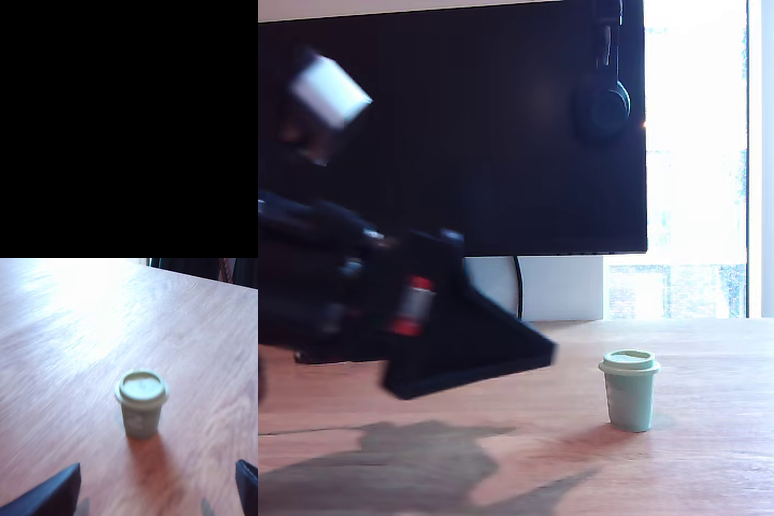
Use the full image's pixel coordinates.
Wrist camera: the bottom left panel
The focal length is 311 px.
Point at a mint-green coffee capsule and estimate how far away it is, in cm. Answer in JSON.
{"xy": [142, 403], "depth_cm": 20.0}
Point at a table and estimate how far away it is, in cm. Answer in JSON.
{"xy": [25, 338], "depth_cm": 33.8}
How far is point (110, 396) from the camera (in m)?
0.265
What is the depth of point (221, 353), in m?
0.325
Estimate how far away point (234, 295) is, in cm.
45.1
